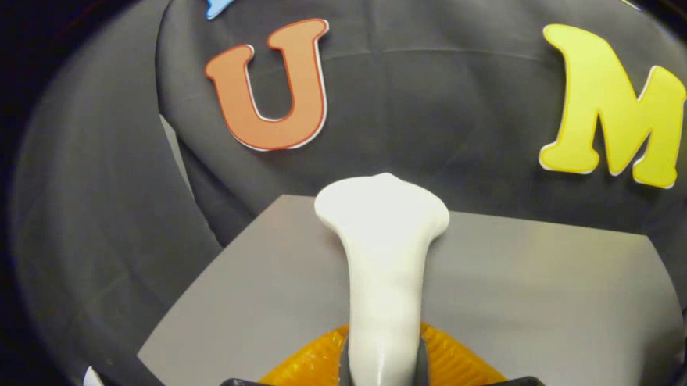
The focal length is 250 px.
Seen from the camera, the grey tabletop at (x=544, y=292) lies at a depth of 12 cm.
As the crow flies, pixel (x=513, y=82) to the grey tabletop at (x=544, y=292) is 35 cm.
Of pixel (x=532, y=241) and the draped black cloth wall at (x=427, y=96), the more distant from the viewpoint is the draped black cloth wall at (x=427, y=96).
